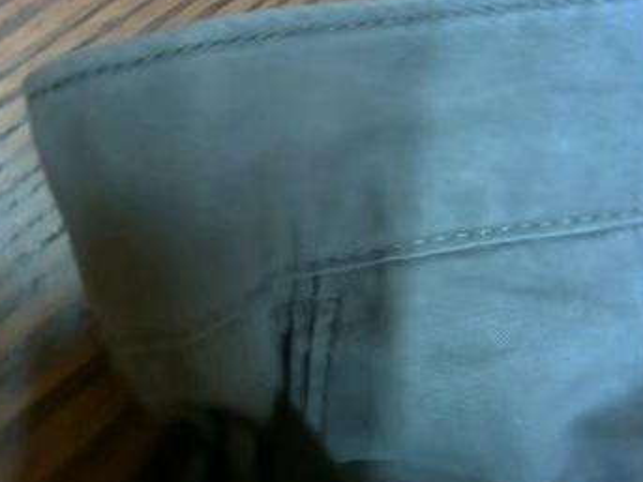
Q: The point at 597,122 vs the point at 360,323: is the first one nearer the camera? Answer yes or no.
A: no
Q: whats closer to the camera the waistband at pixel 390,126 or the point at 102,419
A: point at 102,419
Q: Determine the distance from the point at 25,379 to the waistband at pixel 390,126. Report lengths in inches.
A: 3.1
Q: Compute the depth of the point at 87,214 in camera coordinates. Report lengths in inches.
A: 3.9
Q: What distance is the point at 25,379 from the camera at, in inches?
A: 3.6
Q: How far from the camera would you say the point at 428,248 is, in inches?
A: 4.7
